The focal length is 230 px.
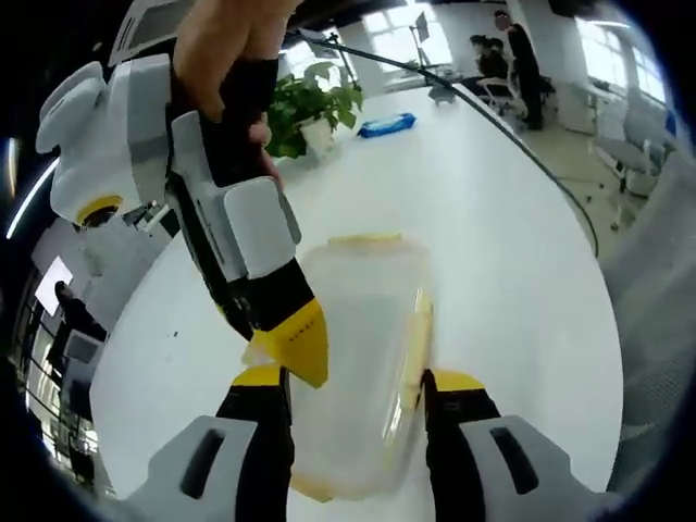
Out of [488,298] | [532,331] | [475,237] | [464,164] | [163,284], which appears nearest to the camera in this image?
[532,331]

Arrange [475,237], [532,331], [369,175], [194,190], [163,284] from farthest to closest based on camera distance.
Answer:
1. [163,284]
2. [369,175]
3. [475,237]
4. [532,331]
5. [194,190]

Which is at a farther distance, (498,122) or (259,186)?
(498,122)

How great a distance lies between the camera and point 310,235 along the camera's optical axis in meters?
0.35

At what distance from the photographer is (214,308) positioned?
0.31m

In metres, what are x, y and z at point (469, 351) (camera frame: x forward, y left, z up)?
(0.158, -0.091, -0.072)

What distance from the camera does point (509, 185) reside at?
27.4cm

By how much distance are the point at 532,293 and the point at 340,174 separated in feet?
1.41

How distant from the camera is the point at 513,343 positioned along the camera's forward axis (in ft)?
0.48

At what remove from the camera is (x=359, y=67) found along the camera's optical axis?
123.97 inches

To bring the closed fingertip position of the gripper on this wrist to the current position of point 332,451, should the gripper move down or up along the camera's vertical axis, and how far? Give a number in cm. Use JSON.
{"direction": "down", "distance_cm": 9.9}

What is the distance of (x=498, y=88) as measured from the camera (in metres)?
1.62

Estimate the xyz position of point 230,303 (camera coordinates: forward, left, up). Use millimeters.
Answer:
(128, 79, -27)

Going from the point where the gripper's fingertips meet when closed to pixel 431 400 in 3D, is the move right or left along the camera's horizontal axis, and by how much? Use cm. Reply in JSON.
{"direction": "right", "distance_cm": 3.4}

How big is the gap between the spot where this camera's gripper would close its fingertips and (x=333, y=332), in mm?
96

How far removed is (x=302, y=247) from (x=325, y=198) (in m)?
0.13

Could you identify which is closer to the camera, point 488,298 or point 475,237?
point 488,298

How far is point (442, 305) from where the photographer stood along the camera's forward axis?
7.75 inches

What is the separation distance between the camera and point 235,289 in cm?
7.8

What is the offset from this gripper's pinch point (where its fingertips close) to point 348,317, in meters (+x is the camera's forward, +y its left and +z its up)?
(0.100, 0.004, -0.005)

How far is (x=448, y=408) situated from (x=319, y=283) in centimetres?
21.8

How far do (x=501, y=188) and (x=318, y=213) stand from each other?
0.986 feet

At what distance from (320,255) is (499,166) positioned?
330mm

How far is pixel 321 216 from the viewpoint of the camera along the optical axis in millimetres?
375

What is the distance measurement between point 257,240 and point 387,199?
0.30m

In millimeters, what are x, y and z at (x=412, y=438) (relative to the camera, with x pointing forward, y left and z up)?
(127, -42, -128)

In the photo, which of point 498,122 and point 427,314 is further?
point 498,122
